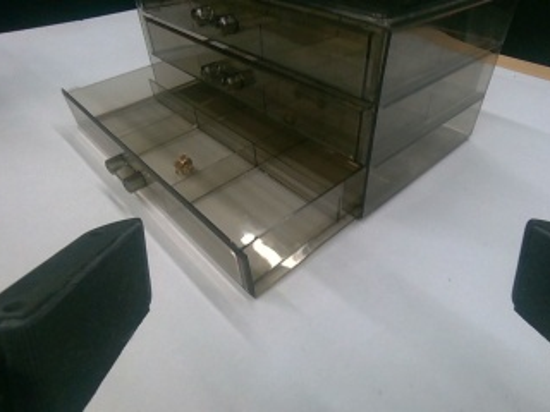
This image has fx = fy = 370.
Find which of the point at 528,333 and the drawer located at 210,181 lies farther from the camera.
The drawer located at 210,181.
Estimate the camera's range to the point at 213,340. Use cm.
~16.1 centimeters.
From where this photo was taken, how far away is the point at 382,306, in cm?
~17.1 centimeters.
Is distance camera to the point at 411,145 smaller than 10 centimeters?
No.
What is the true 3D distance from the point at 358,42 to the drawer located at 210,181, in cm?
~12.6 centimeters.
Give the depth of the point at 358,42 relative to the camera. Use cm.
~15.6 centimeters.
